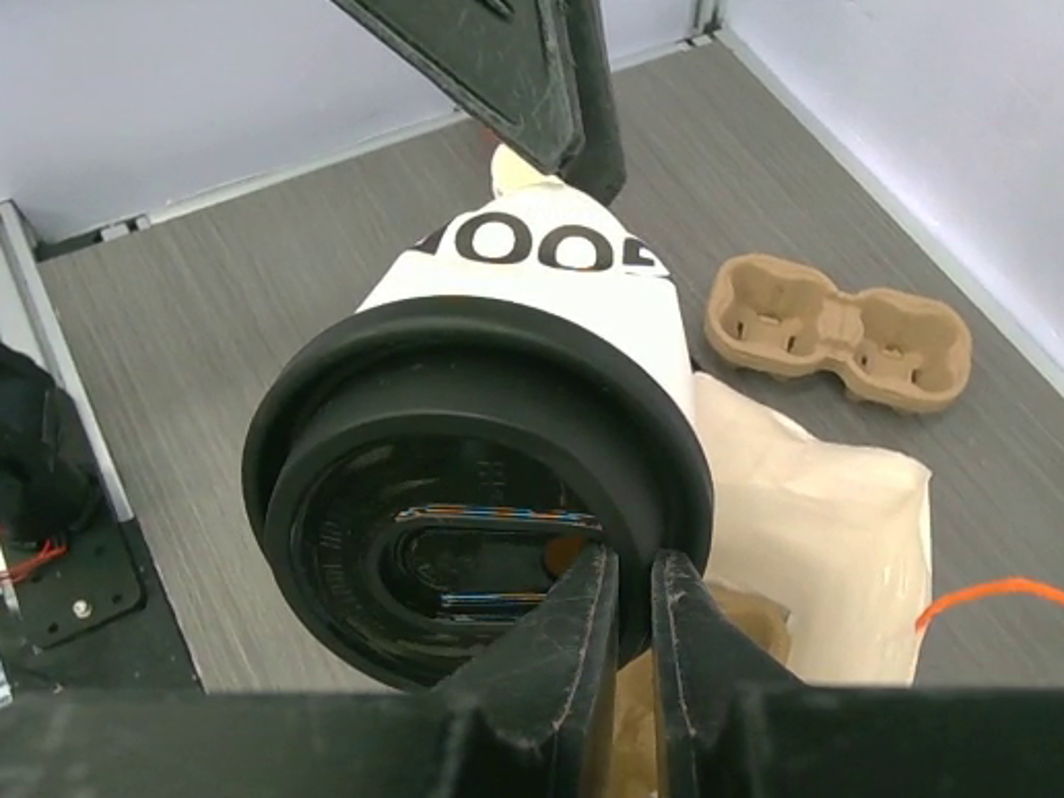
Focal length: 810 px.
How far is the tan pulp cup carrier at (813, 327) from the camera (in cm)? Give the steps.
Physical size ≈ 21.5 cm
Edges: (709, 299), (970, 370)
Size in pixels = sqrt((970 - 709)^2 + (370 - 299)^2) = 270 px
Distance = focal length * physical size / size in pixels = 810 * 21.5 / 270 = 64.5 cm
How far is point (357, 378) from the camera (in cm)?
13.3
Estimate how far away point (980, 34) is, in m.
0.666
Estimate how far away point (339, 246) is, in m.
0.706
